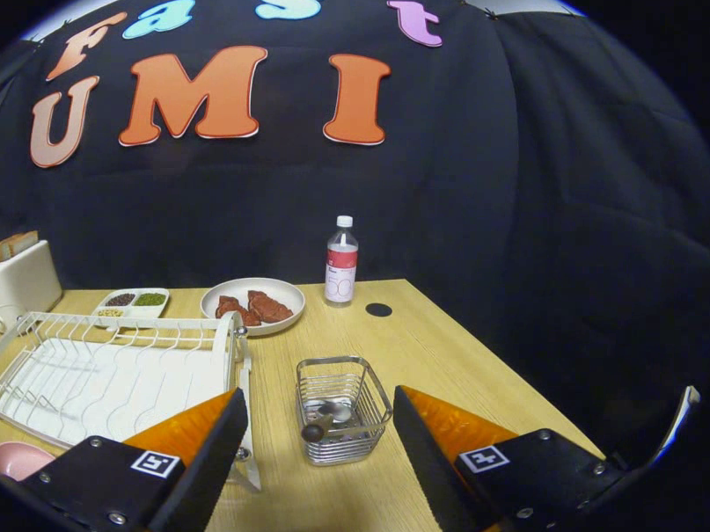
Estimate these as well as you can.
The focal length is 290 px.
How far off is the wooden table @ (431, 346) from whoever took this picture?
17.6 in.
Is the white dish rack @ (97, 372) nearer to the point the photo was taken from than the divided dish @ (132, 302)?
Yes.
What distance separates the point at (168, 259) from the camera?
23.9 in.
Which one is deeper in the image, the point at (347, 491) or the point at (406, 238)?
The point at (406, 238).
